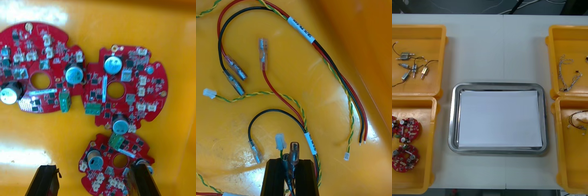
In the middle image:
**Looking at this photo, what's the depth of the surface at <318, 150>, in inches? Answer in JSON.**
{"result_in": 5.9}

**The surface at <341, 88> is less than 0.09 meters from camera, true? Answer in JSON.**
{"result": false}

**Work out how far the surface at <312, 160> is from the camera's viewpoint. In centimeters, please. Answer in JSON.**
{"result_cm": 15.2}

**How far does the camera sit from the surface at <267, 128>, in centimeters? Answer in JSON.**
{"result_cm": 13.9}

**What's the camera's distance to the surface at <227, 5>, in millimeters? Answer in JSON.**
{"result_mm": 104}

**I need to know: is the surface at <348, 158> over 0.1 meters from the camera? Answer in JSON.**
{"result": true}

